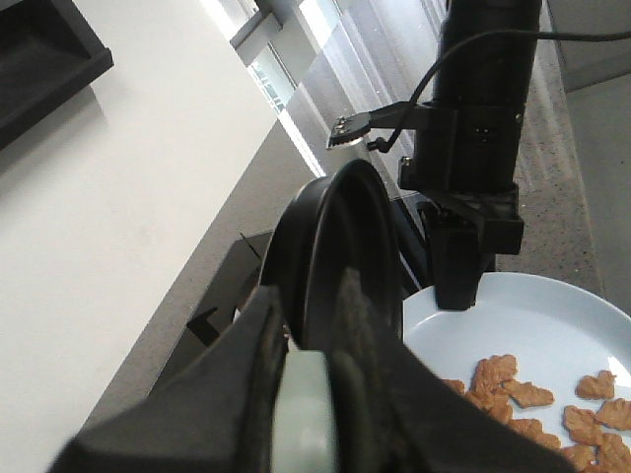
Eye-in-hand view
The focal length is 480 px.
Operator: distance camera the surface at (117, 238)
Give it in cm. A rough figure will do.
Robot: 71 cm.
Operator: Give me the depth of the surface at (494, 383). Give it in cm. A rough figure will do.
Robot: 30 cm.
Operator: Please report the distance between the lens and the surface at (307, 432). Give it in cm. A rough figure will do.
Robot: 9 cm.
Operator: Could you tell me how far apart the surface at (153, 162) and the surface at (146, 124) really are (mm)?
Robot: 63 mm.
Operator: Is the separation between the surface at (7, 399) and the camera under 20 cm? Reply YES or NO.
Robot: NO.
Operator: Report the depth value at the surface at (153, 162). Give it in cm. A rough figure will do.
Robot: 79 cm.
